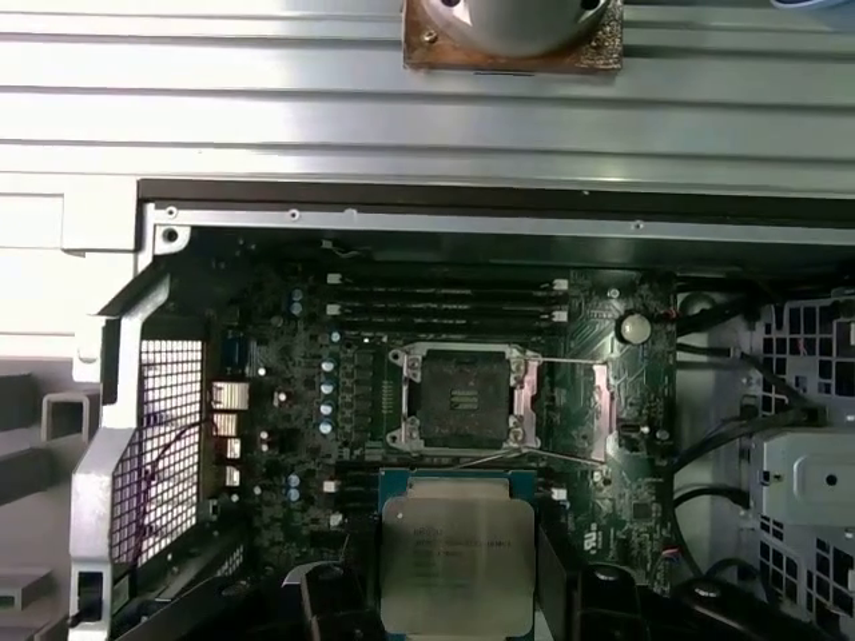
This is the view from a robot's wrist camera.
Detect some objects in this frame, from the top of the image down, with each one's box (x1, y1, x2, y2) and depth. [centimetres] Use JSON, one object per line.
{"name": "copper heatsink", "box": [403, 0, 624, 73], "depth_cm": 37.7}
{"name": "green motherboard", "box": [235, 256, 676, 585], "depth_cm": 35.3}
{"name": "black cable", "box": [676, 271, 852, 337], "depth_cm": 36.3}
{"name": "black RAM slot", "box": [331, 298, 568, 314], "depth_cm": 35.7}
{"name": "black RAM slot", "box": [334, 310, 566, 331], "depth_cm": 35.7}
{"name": "black cable", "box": [676, 342, 811, 407], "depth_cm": 32.5}
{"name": "metal CPU socket", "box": [386, 342, 540, 455], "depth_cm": 35.5}
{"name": "black cable", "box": [131, 418, 208, 566], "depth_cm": 24.8}
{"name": "black RAM slot", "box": [335, 459, 382, 482], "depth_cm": 35.2}
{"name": "black cable", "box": [673, 485, 749, 510], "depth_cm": 36.4}
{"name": "black RAM slot", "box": [338, 485, 377, 505], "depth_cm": 35.2}
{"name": "black cable", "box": [705, 557, 780, 606], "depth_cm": 36.3}

